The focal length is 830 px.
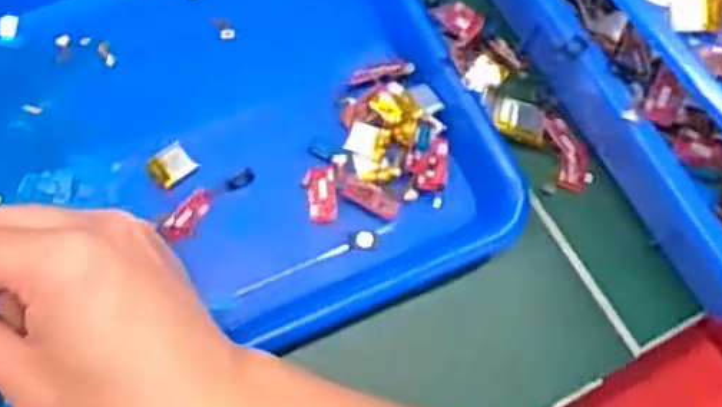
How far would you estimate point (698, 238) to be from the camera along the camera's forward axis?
0.410 metres

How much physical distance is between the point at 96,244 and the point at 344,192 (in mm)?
176

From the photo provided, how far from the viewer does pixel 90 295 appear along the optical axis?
0.268 m

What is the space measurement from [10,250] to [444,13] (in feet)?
0.910

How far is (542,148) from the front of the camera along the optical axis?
46.1 cm

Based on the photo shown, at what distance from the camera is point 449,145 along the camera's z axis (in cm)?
44.7

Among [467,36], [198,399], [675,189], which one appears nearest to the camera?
[198,399]

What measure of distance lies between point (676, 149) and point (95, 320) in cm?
28.7

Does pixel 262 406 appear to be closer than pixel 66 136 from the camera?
Yes

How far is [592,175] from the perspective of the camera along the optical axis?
46.0cm

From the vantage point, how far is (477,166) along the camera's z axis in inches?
17.37

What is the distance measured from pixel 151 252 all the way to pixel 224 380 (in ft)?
0.170

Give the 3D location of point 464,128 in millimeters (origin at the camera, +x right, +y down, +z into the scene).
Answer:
(53, -40, 446)

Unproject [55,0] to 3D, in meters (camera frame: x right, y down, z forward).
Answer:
(-0.173, -0.115, 0.447)

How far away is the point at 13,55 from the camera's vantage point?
0.435 metres

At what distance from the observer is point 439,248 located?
43.0 centimetres

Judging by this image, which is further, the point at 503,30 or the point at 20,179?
the point at 503,30

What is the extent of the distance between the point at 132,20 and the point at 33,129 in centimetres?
8.4

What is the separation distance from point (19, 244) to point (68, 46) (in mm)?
200

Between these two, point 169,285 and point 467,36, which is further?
point 467,36

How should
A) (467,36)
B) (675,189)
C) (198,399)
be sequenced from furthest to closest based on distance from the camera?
(467,36) → (675,189) → (198,399)

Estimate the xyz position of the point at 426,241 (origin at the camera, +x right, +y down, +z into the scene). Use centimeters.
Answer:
(3.1, 1.8, 43.2)

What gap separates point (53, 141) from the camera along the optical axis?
1.423 feet
